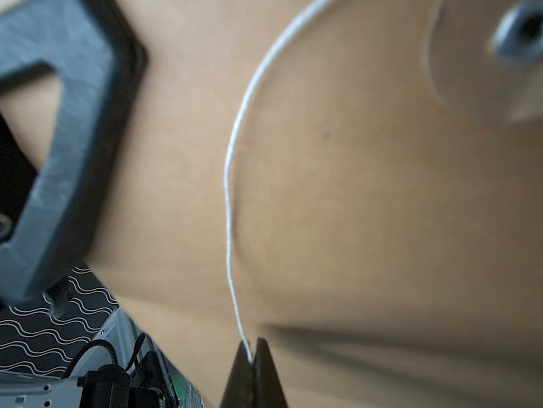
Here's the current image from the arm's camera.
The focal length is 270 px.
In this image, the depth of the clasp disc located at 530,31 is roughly 42mm.
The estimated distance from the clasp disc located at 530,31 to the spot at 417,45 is 15mm.
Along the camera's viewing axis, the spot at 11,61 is 51mm out.
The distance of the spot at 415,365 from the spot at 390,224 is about 58mm.
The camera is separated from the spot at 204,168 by 65mm.
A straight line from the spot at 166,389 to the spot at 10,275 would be 501mm long.
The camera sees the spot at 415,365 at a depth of 91mm.
